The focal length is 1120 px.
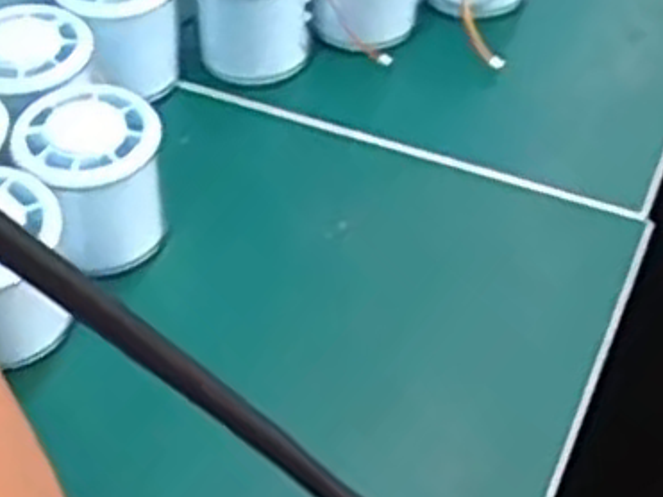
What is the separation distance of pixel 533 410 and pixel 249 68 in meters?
0.213

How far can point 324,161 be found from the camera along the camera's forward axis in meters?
0.500

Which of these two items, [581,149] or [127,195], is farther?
[581,149]

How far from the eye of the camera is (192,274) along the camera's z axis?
0.459 metres

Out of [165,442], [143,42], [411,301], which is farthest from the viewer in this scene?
[143,42]

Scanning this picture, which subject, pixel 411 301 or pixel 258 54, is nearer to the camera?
pixel 411 301

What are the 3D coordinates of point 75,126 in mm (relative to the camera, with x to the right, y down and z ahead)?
(-100, -48, 433)

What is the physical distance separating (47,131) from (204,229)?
0.261ft

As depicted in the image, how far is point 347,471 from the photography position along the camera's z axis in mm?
406

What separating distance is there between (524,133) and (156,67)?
0.602 ft

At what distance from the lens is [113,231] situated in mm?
447

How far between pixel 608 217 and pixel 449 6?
14.9 cm

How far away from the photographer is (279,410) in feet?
1.396

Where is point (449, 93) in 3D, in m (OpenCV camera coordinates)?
(0.058, -0.077, 0.568)

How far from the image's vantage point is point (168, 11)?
52.1cm

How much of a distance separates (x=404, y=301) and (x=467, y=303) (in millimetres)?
25

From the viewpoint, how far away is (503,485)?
1.298ft

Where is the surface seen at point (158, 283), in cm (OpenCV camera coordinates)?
(-7.1, 1.4, 45.9)

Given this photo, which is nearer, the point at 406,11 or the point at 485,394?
the point at 485,394

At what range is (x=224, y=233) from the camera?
47.0 cm

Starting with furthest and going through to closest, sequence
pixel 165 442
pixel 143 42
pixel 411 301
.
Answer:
pixel 143 42, pixel 411 301, pixel 165 442

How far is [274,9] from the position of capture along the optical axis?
1.670ft

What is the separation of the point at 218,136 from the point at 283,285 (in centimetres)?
9.2
